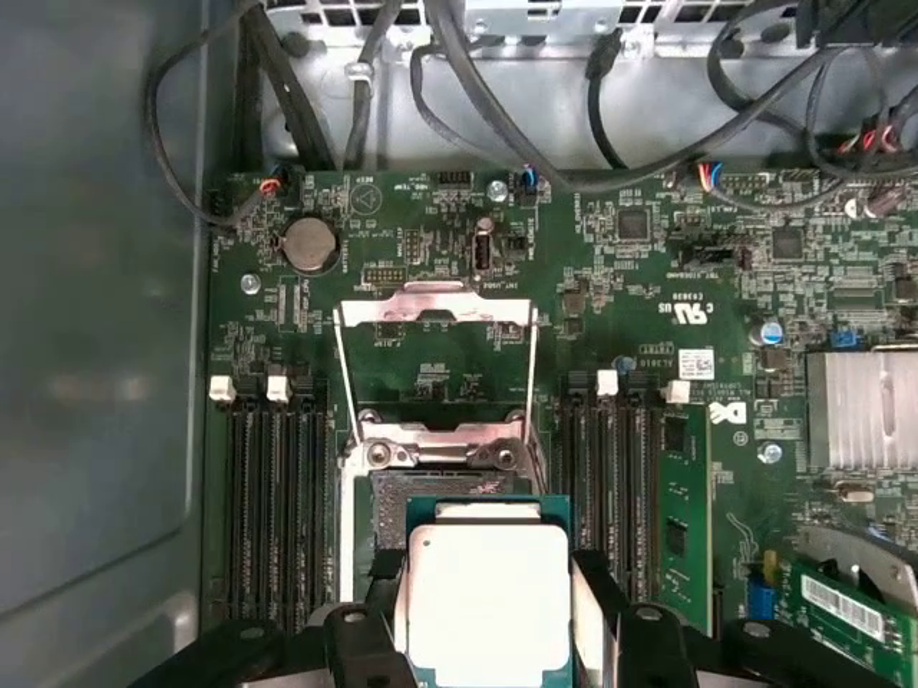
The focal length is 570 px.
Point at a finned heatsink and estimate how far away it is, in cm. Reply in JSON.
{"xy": [857, 407], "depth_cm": 19.8}
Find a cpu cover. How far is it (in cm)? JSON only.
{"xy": [495, 310], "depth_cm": 21.4}
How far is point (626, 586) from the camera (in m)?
0.204
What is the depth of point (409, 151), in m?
0.234
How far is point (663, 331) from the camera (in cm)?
21.3
